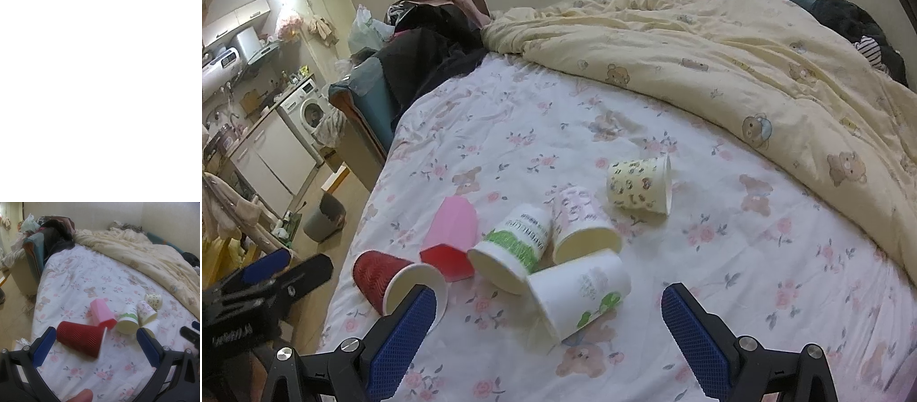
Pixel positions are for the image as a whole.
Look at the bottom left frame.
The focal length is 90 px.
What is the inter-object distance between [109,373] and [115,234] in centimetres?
137.1

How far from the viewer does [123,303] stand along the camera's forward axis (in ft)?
1.234

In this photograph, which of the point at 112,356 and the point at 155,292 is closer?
the point at 112,356

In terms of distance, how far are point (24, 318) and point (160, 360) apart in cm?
107.7

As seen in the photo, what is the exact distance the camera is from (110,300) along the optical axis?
1.236 ft

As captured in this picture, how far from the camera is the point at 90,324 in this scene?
30.1cm

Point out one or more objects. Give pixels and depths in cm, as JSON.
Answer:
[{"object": "leopard-print cup", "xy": [153, 300], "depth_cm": 34.4}, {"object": "pink cup", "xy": [102, 313], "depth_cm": 26.7}, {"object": "green-banded white cup", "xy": [128, 323], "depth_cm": 26.0}, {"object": "red ribbed cup", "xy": [81, 339], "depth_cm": 19.8}, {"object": "floral bed sheet", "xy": [80, 279], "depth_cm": 43.3}, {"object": "pink-patterned cup", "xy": [146, 309], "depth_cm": 29.2}]

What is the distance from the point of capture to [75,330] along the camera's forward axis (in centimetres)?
21.1

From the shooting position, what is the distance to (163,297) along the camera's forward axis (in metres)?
0.415

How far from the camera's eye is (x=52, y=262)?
1.568ft

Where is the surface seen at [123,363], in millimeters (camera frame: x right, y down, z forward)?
(70, 178, 226)

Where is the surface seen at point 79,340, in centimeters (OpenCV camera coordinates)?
(-4.7, 8.7, 19.8)

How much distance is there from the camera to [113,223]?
1178 millimetres

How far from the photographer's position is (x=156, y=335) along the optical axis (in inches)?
9.26

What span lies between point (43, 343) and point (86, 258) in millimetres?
591

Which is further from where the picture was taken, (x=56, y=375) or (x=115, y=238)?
(x=115, y=238)

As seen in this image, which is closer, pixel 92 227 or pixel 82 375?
pixel 82 375

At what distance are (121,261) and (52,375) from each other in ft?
2.204
